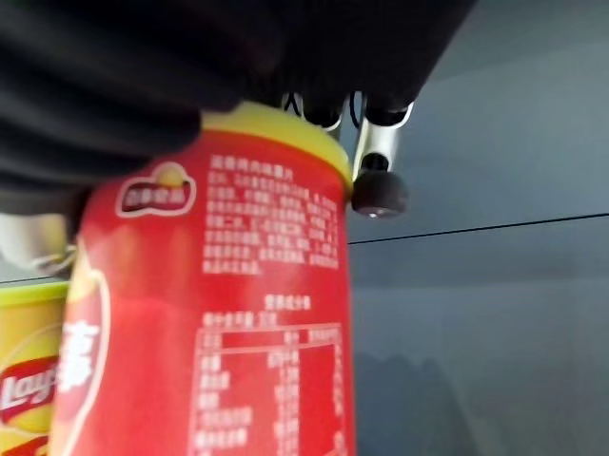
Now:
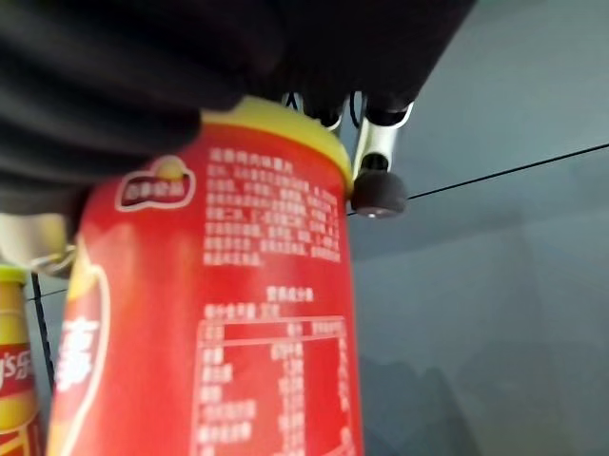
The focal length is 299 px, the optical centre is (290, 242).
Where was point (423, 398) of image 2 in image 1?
[431, 436]
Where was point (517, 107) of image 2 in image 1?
[584, 149]
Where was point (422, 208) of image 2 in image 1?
[460, 244]
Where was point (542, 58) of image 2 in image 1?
out of view
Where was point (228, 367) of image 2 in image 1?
moved
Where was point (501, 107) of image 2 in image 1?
[567, 146]
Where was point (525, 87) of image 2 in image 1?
[598, 127]
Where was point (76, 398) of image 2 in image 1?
on the gripper
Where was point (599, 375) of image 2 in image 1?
out of view
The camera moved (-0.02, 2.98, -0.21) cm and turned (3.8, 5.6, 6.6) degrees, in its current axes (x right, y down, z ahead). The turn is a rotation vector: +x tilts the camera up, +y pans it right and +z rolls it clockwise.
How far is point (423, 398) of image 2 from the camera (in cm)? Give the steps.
Same point in image 1: (431, 436)
Lens distortion: small
Without the rotation = (431, 436) rotated by (-3.8, -5.6, -6.6) degrees = (424, 440)
Parallax in y = 440 - 398 = 42 px
Pixels from centre = 440 - 242 = 198 px
Depth = (focal length * move down - pixels from centre * move ahead) / parallax = (299 * 2.98 - 198 * (-0.21)) / 42 = (891.02 - (-41.58)) / 42 = 932.6 / 42 = 22.2 cm
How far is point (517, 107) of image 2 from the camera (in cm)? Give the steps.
Same point in image 1: (584, 149)
Lens distortion: small
Without the rotation = (584, 149) rotated by (-3.8, -5.6, -6.6) degrees = (517, 149)
Parallax in y = 149 - 107 = 42 px
Pixels from centre = 149 - 242 = -93 px
Depth = (focal length * move down - pixels from centre * move ahead) / parallax = (299 * 2.98 - (-93) * (-0.21)) / 42 = (891.02 - 19.53) / 42 = 871.49 / 42 = 20.7 cm
